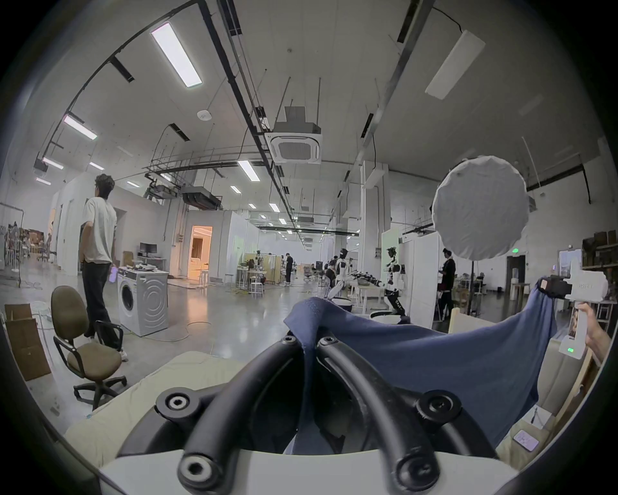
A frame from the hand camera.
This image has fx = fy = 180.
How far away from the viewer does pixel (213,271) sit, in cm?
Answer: 658.0 centimetres
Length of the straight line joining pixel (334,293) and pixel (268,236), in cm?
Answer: 452.9 centimetres
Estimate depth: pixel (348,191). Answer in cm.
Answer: 750.5 centimetres
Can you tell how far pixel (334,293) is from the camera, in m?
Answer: 4.193 metres
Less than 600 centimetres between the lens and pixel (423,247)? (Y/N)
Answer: Y
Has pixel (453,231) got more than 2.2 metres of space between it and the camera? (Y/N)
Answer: N
